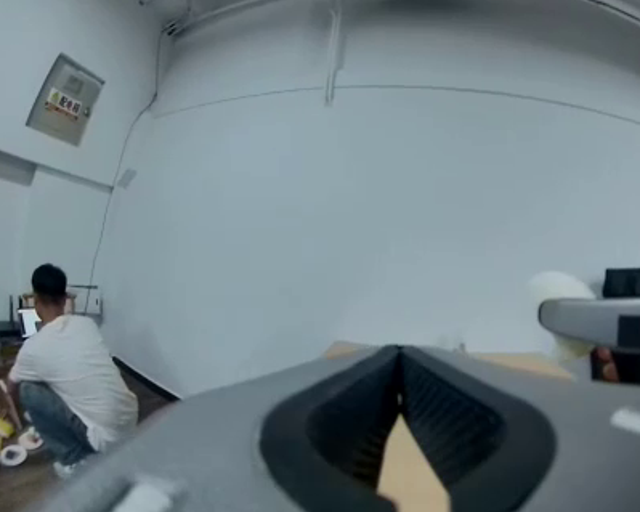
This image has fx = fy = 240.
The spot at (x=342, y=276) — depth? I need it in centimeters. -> 106.4 cm.
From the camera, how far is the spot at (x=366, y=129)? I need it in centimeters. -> 105.8 cm.
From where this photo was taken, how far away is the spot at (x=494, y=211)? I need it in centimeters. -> 85.7 cm.
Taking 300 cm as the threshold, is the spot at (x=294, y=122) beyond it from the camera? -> Nope.
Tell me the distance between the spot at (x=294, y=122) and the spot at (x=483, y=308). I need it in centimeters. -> 129.1 cm.
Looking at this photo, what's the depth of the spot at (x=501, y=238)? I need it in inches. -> 33.3 in.
